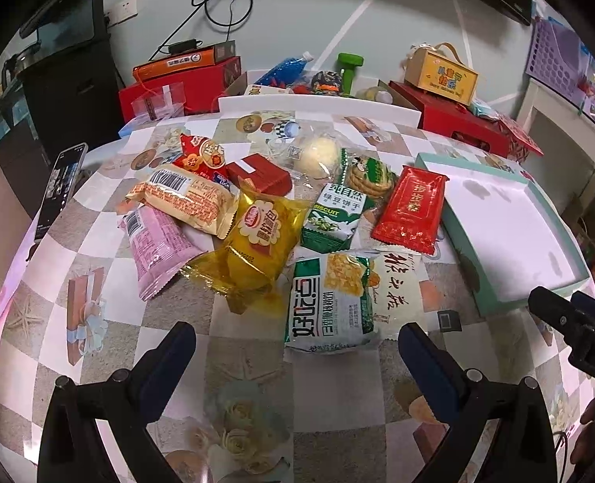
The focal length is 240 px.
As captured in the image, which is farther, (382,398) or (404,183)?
(404,183)

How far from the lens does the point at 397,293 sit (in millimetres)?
165

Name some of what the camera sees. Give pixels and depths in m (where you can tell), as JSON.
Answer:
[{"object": "green-and-white biscuit pack", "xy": [333, 218], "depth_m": 0.201}, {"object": "orange-printed cream bag", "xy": [183, 198], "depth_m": 0.183}, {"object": "long red foil packet", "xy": [409, 210], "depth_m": 0.219}, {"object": "crinkly clear-yellow cake packet", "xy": [254, 241]}, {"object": "pink packet", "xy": [153, 241], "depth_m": 0.166}, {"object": "green-and-white corn-snack bag", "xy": [330, 299], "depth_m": 0.144}]

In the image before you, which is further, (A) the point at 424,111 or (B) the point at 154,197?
(A) the point at 424,111

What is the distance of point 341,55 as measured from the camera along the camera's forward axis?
1.700 ft

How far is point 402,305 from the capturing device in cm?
16.0

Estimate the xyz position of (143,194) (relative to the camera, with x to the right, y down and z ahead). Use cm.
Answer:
(-13.4, -4.4, 17.6)

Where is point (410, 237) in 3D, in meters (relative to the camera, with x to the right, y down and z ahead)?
(0.104, -0.005, 0.204)

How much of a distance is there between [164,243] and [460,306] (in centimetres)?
25.8

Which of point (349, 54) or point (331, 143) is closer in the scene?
point (331, 143)

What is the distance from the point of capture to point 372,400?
13.1cm

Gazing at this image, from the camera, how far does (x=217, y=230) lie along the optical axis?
0.19 m

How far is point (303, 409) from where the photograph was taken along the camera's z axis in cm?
12.7

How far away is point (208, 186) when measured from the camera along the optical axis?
0.20 m

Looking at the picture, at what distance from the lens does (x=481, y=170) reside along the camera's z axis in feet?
0.98

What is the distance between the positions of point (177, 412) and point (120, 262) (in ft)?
0.50

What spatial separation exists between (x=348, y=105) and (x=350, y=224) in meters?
0.33

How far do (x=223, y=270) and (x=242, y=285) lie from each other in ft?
0.06
